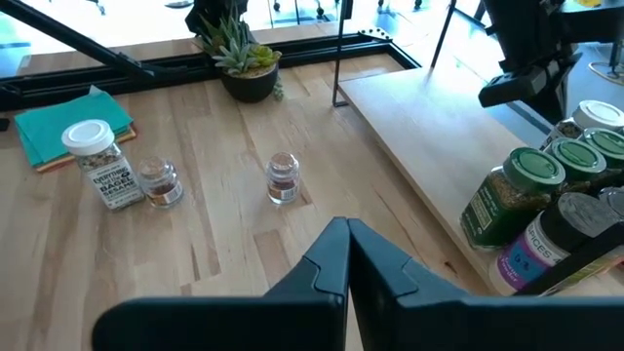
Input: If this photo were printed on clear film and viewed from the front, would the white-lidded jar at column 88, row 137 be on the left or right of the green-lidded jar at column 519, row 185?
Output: left
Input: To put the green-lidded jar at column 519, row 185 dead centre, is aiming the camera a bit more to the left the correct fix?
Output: no
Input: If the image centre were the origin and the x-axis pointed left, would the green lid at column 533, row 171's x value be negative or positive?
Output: negative
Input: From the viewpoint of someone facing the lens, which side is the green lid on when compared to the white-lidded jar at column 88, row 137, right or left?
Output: left
